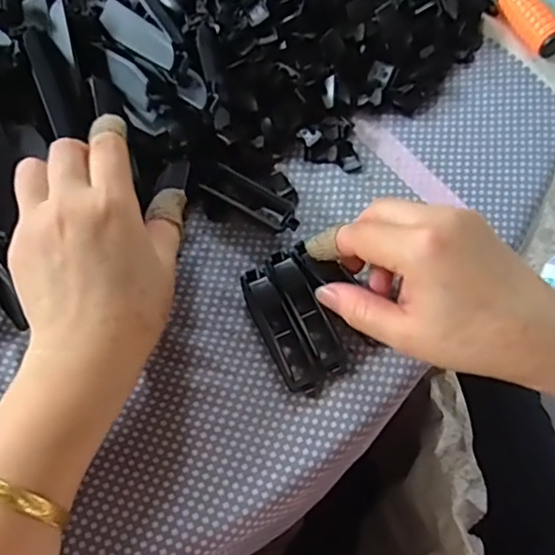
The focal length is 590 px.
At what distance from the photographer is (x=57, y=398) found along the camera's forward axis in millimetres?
252

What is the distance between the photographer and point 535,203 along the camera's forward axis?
366 millimetres

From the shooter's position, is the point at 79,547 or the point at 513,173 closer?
the point at 79,547

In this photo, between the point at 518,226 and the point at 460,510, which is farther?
the point at 460,510

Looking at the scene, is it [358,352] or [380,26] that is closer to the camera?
[358,352]

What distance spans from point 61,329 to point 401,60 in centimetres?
27.1

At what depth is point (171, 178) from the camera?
34.4cm

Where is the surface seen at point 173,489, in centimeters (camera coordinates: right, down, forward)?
(-5.3, 10.8, 28.8)

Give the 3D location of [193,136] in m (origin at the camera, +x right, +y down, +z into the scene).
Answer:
(-0.049, -0.081, 0.347)

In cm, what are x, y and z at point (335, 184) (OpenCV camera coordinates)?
(3.6, -5.6, 36.7)

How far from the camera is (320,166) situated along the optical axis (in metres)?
0.372

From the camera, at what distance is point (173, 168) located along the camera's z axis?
0.346 meters

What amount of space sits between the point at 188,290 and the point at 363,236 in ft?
0.361

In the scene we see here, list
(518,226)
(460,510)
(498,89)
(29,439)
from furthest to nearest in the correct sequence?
(460,510)
(498,89)
(518,226)
(29,439)

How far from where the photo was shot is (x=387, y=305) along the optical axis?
0.286 metres

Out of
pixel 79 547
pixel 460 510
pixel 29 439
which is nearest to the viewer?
pixel 29 439

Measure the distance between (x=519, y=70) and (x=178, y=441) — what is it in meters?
0.327

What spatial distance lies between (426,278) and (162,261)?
0.420 ft

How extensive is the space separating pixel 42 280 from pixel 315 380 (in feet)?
0.478

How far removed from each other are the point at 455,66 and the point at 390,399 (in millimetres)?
235

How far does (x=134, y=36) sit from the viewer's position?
0.347 metres

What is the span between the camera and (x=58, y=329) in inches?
10.32

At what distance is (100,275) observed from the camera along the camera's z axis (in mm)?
263
